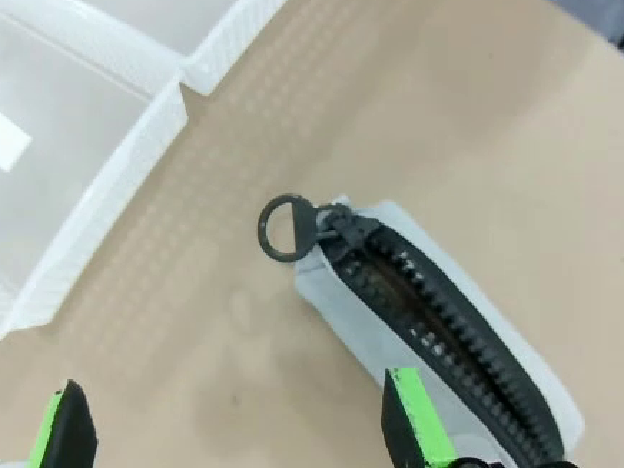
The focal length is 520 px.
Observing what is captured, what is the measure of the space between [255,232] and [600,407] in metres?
0.269

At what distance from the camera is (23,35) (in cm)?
36.6

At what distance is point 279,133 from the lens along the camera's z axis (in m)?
0.357

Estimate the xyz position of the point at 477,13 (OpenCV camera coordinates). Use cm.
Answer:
(12.9, -17.1, 36.7)

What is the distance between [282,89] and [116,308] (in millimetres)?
194

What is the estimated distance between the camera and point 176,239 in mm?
350

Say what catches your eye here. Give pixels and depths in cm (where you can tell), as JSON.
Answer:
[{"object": "grey pouch", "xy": [362, 296]}, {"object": "table", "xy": [517, 166], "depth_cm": 35.3}]

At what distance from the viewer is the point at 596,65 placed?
1.165 feet

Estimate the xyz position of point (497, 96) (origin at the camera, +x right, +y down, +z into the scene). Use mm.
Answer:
(136, -102, 360)

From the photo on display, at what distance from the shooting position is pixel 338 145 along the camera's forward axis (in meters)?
0.354

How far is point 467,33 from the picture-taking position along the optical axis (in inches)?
14.37

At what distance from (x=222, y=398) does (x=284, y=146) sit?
0.174 metres

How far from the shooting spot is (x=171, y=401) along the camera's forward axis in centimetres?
32.7

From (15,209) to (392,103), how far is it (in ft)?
0.946

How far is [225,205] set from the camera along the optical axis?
0.351 m
